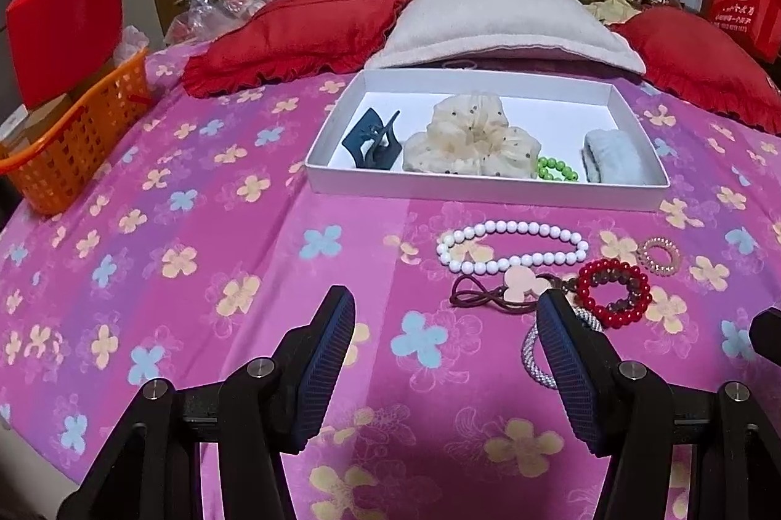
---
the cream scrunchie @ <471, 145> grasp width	11 centimeters
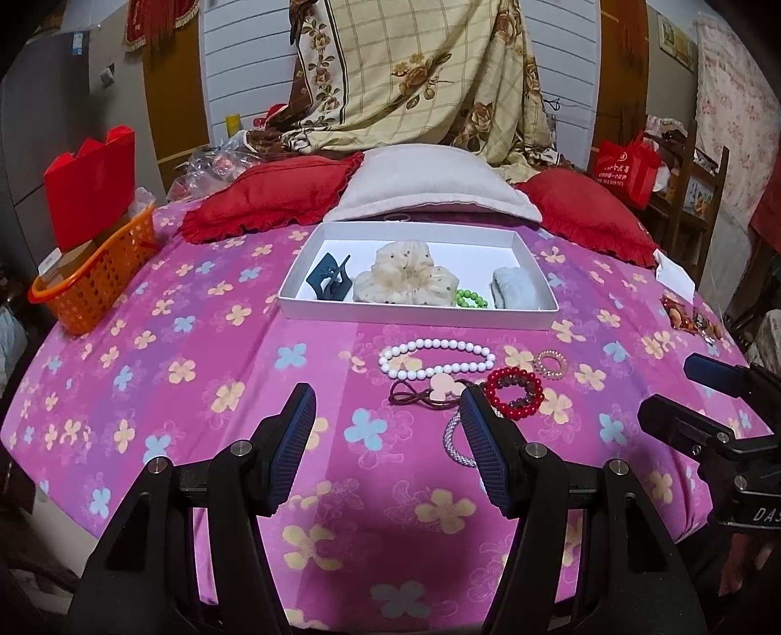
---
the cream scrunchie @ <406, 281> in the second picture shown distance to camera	37 centimeters
